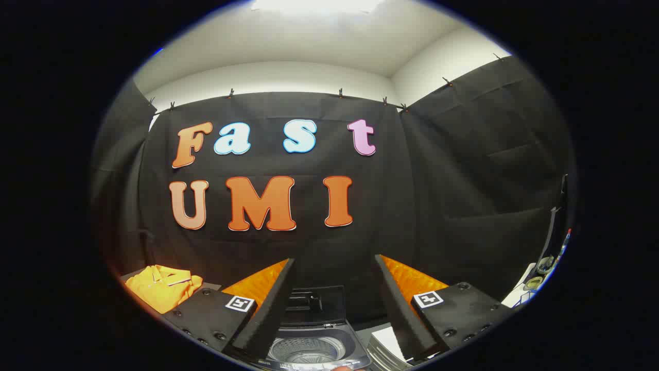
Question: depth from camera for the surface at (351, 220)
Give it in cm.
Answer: 93.3 centimetres.

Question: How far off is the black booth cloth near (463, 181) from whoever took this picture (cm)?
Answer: 76.5 centimetres.

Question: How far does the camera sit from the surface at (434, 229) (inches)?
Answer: 35.6 inches.

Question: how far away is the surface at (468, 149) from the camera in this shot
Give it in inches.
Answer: 28.3 inches.

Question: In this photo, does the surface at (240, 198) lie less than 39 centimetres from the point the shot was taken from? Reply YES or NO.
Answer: NO.

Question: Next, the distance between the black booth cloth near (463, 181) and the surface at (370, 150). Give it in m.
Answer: 0.646 metres.

